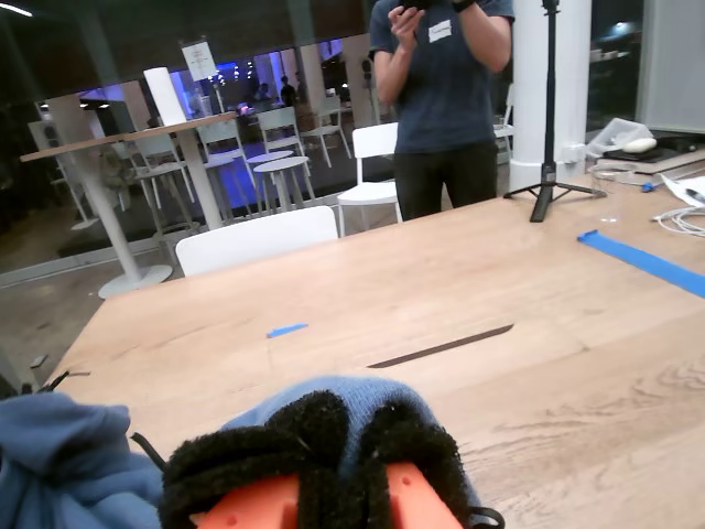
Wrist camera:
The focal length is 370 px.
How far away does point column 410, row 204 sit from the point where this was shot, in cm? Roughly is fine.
Approx. 144 cm

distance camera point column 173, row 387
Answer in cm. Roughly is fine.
Approx. 56 cm

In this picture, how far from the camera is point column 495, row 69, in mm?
Approx. 1178 mm

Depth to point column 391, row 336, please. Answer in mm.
Approx. 574 mm

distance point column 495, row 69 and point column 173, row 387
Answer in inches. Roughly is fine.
Approx. 50 in

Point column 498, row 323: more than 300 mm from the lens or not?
Yes

